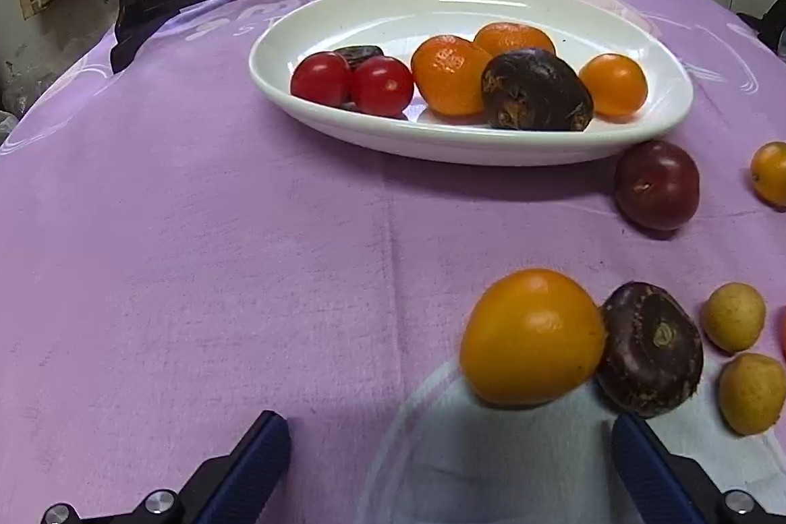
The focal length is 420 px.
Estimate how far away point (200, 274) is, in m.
0.141
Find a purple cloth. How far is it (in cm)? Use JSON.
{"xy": [164, 262], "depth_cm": 14.3}
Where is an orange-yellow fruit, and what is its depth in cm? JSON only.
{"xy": [531, 344], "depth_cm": 10.0}
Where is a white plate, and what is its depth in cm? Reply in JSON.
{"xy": [393, 15], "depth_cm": 25.7}
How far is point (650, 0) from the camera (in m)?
0.341
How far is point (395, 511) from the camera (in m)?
0.105
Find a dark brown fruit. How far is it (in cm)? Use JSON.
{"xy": [528, 88], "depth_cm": 14.2}
